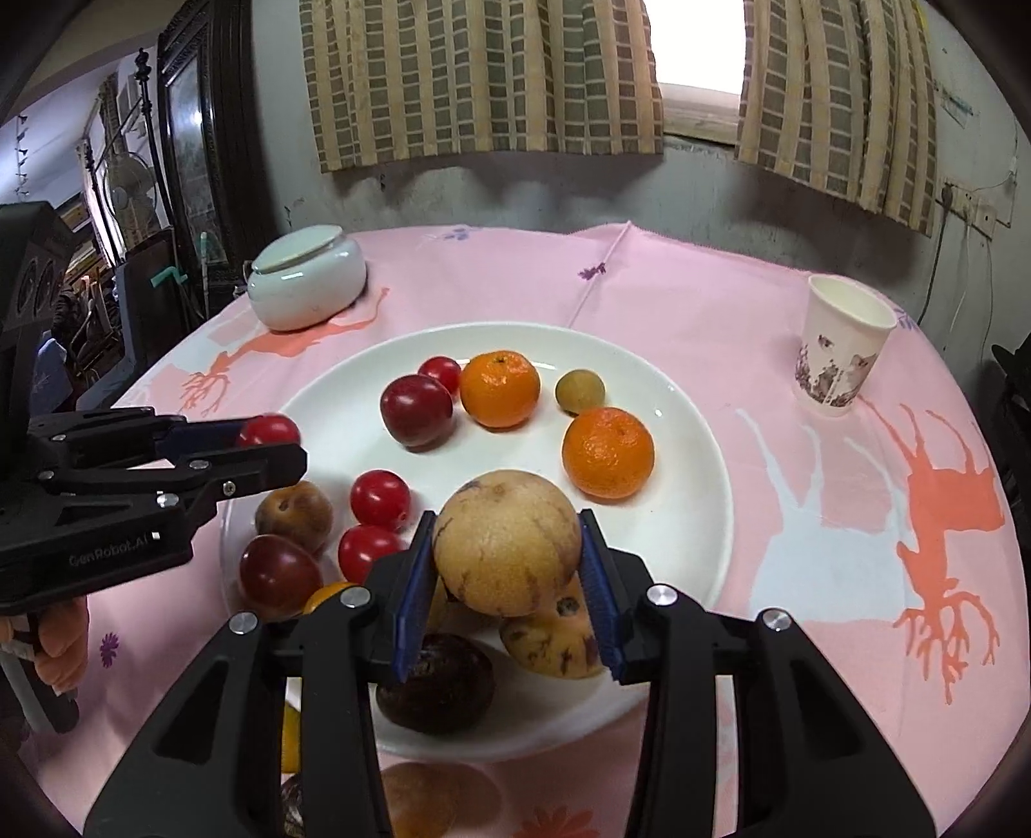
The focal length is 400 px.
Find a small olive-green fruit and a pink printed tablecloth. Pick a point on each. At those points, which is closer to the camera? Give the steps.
Small olive-green fruit: pixel (580, 390), depth ≈ 22.4 cm
Pink printed tablecloth: pixel (806, 529), depth ≈ 16.1 cm
Compare the depths: 16.1 < 22.4
Answer: pink printed tablecloth
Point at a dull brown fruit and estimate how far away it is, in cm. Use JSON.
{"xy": [294, 514], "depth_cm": 16.3}
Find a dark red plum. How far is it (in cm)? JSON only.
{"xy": [279, 575], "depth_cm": 12.8}
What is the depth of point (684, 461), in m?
0.186
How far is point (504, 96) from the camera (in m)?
0.634
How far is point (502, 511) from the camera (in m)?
0.094
